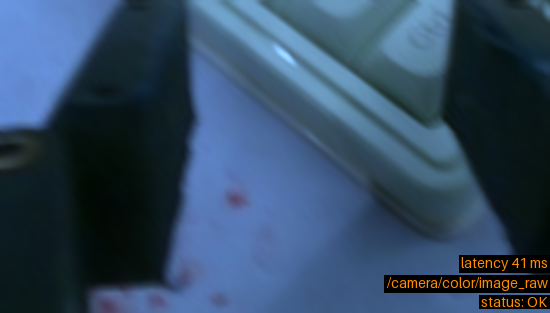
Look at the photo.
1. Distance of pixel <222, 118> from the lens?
15.1 centimetres.
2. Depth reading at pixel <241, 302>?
13.4 centimetres.
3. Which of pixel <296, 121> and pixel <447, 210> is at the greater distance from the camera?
Pixel <296, 121>.
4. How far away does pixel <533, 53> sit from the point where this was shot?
8.0 centimetres.
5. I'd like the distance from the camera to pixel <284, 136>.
14.6 centimetres.
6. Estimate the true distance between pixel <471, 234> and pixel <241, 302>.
4.6 centimetres.
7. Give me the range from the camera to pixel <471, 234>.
12.9 centimetres.
